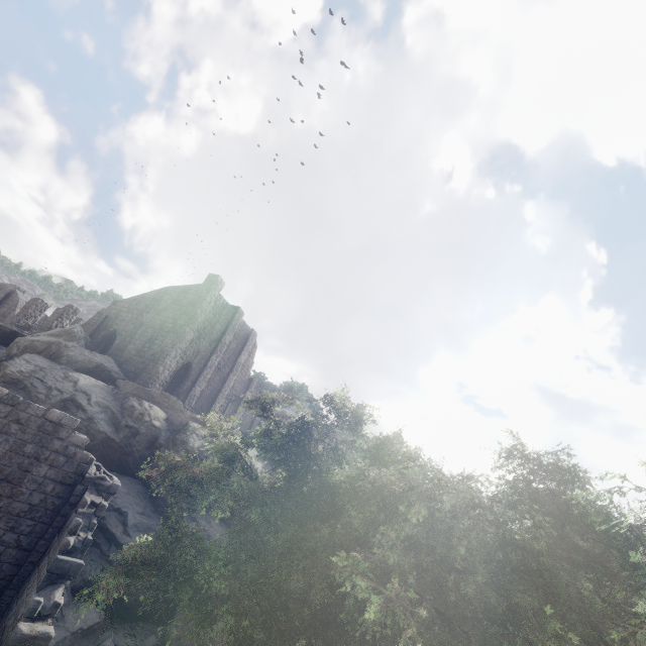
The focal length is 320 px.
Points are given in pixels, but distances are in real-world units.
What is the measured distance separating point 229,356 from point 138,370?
33.1 ft

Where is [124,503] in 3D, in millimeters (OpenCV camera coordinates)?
(-10295, 9352, 16766)

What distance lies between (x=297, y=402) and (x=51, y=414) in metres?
9.17

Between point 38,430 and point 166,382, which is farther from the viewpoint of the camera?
point 166,382

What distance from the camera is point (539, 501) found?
784cm

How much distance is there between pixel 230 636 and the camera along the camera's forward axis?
7.04 metres

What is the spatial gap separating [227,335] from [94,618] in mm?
23633

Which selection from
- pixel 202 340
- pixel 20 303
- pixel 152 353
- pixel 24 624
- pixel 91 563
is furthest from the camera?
pixel 20 303

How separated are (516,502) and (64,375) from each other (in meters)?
24.4

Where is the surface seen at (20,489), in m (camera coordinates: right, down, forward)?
(-10.53, 5.78, 11.25)

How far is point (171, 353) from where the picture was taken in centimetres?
2736

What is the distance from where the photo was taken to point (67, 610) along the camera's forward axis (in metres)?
12.7

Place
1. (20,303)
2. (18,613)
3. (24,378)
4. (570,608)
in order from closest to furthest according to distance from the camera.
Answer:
(570,608), (18,613), (24,378), (20,303)

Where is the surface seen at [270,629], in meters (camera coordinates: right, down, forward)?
(-1.26, 7.30, 7.70)

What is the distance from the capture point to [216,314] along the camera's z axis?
32.4m

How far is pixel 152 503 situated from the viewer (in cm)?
1811

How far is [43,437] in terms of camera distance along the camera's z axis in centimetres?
1184

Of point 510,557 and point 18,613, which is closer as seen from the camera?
point 510,557

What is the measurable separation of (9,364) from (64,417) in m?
10.3

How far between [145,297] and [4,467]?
23258 mm

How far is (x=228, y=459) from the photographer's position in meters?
11.9

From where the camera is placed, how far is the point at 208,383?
33.2 meters

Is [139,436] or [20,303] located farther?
[20,303]
